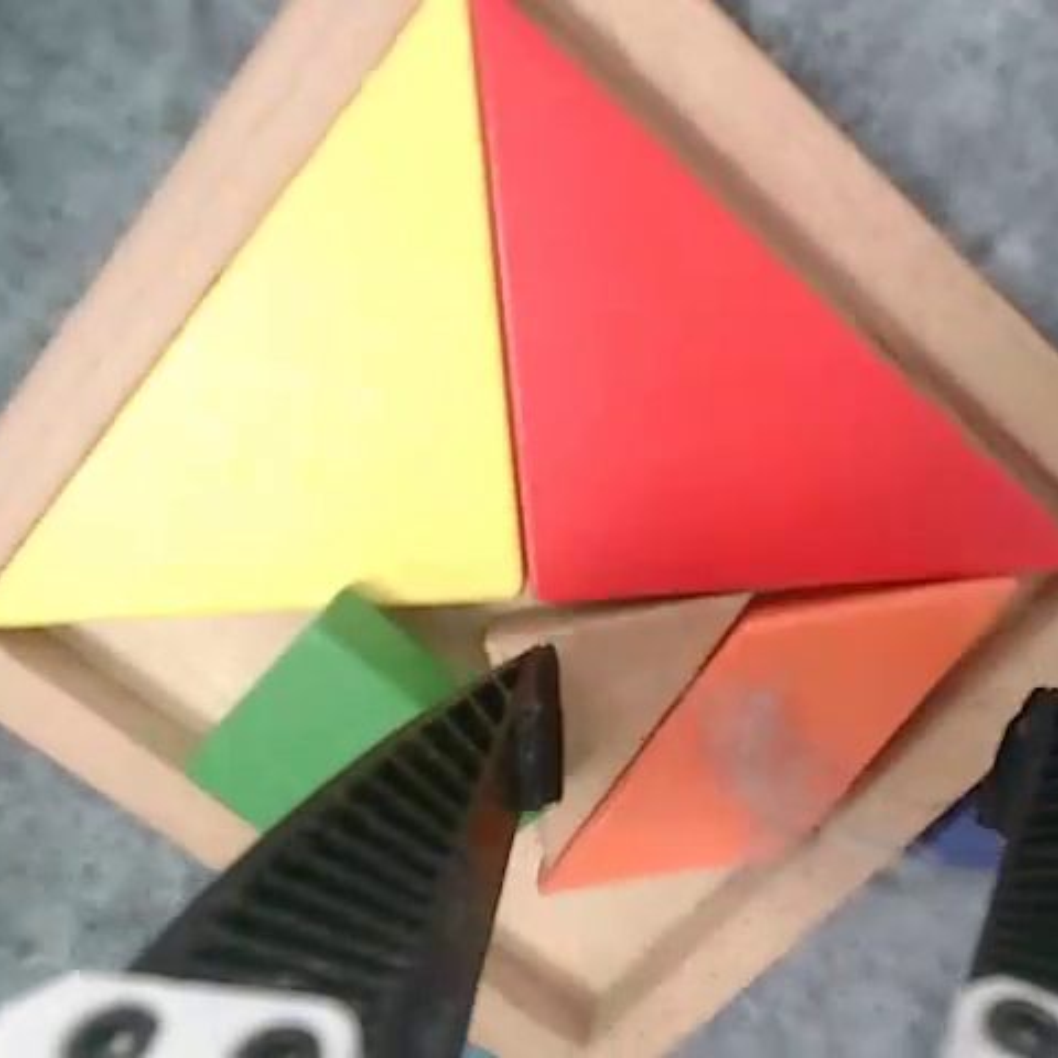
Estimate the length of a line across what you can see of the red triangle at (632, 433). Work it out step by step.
Physical span: about 4.4 cm
Edges: (527, 545), (788, 270)
Span in the image = sqrt((788 - 527)^2 + (545 - 270)^2) = 379 px
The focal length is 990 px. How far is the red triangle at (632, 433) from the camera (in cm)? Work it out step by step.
Depth = focal length * physical span / span in the image = 990 * 4.4 / 379 = 11.5 cm
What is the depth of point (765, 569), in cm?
12.1
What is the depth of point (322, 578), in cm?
12.1
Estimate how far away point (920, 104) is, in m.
0.115
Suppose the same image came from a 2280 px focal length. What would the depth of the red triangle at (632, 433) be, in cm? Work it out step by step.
Depth = focal length * physical span / span in the image = 2280 * 4.4 / 379 = 26.5 cm
